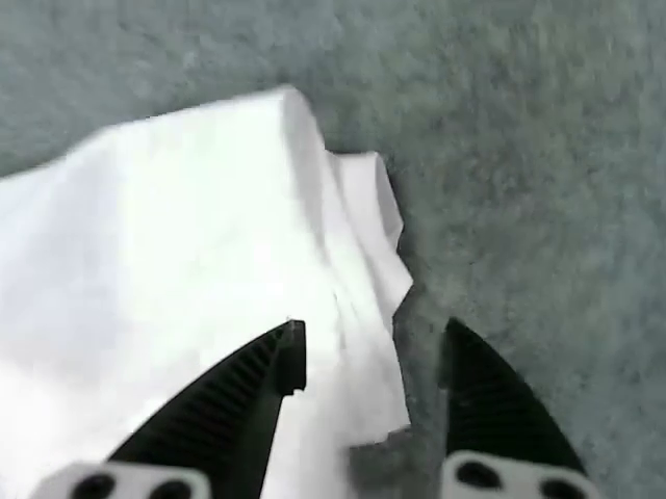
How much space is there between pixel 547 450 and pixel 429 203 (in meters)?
0.126

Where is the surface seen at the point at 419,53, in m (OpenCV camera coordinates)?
(0.039, -0.076, 0.188)

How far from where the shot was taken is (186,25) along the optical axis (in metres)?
0.181

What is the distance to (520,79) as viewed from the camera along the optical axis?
0.192 metres

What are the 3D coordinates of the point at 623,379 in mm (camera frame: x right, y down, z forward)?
(134, 60, 210)

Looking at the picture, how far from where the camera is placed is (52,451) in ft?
0.650

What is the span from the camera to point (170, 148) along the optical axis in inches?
7.34

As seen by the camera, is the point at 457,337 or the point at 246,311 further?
the point at 246,311

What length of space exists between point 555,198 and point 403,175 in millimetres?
65

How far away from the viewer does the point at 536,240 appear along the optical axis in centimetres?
20.0

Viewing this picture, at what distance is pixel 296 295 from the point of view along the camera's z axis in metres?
0.197

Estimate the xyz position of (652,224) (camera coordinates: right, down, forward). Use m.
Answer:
(0.141, -0.009, 0.202)

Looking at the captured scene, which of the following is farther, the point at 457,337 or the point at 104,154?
the point at 104,154

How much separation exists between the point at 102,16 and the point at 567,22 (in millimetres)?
181

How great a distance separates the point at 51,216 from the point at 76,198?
0.012 metres

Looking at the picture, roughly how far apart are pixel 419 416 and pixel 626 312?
10.1cm

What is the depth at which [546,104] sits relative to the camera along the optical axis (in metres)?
0.193

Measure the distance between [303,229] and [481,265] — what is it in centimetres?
7.7

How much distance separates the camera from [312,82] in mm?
187

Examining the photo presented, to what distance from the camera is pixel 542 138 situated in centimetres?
19.5

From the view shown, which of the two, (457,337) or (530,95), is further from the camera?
(530,95)
